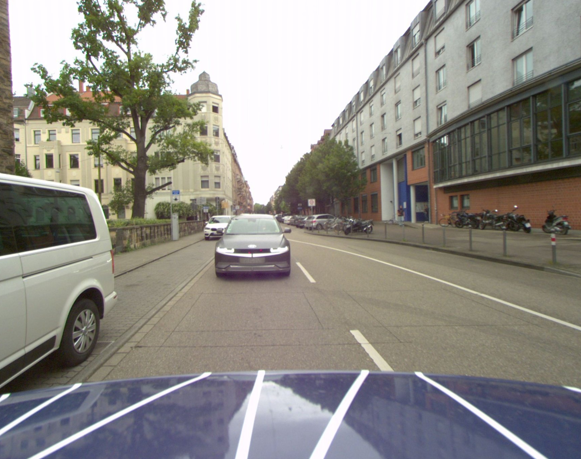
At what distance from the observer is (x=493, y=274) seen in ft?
29.4

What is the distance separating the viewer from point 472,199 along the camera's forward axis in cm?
2175

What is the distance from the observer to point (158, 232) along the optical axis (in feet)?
55.0

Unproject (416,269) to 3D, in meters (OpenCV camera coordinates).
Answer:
(3.74, 1.19, 9.72)

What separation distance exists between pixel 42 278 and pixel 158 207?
41.4m

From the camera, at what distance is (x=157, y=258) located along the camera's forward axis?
38.8 ft

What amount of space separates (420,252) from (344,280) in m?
7.27

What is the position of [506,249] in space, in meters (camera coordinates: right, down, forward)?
(8.25, 0.73, 12.77)

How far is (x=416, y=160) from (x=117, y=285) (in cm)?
2822

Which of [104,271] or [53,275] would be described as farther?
[104,271]

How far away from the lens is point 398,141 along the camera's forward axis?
3227cm

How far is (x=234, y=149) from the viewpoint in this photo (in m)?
68.6

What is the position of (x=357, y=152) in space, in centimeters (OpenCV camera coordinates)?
(938, -1122, 4491)

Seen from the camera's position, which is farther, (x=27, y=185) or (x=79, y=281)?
(x=27, y=185)

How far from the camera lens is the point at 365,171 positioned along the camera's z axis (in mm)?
42189

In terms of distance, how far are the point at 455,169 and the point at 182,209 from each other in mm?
31897

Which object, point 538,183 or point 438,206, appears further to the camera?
point 438,206

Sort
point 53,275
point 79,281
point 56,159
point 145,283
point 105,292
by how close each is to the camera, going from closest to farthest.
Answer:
point 53,275
point 79,281
point 105,292
point 145,283
point 56,159

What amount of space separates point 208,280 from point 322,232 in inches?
762

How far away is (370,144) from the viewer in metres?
39.7

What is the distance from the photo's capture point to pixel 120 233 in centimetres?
1231

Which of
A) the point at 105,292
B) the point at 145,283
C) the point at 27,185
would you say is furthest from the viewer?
the point at 27,185

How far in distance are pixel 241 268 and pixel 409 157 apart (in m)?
27.0
